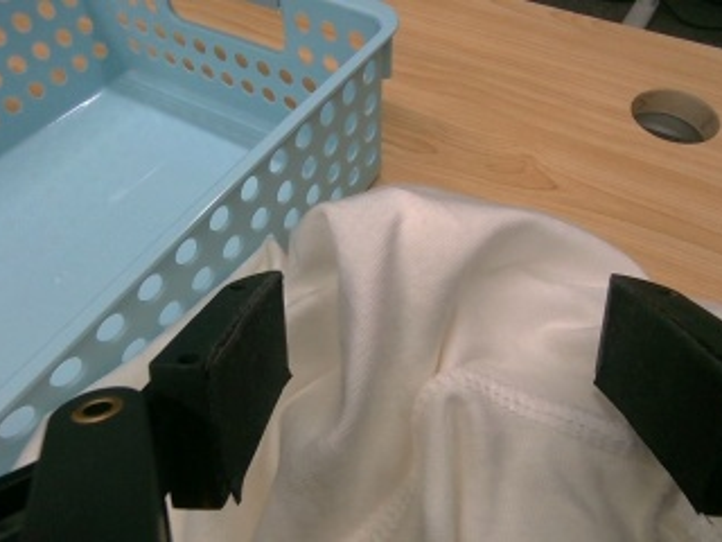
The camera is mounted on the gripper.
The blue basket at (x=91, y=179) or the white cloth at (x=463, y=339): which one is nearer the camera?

the white cloth

